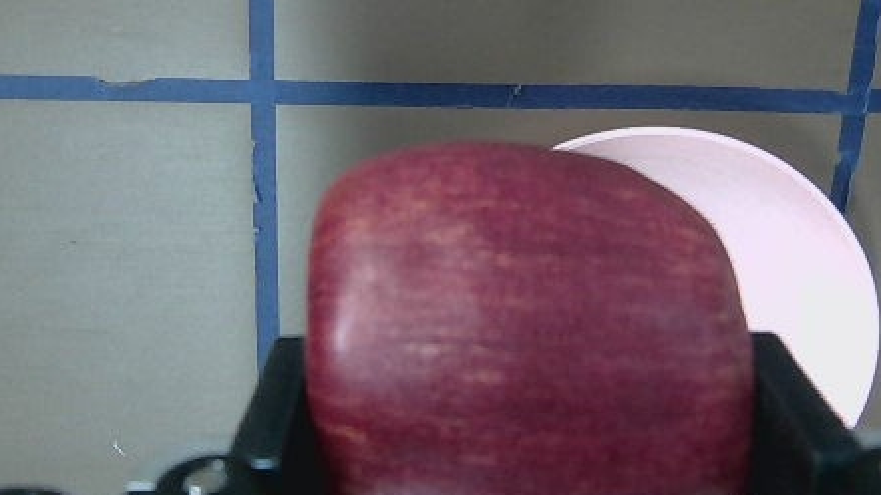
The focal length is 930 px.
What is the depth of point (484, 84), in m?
0.37
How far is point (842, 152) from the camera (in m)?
0.39
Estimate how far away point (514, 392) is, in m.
0.12
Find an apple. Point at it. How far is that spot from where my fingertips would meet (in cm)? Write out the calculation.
Where the fingertips would meet: pixel (524, 381), depth ≈ 15.9 cm
Apple: pixel (528, 352), depth ≈ 12.5 cm
Ahead = object depth − fingertip depth = 12.5 − 15.9 = -3.4 cm
Right of the fingertips ≈ -0.2 cm
Down from the fingertips ≈ -1.2 cm
Straight-line distance = √(ahead² + right² + down²) = √((-3.4)² + (-0.2)² + (-1.2)²) = 3.6 cm
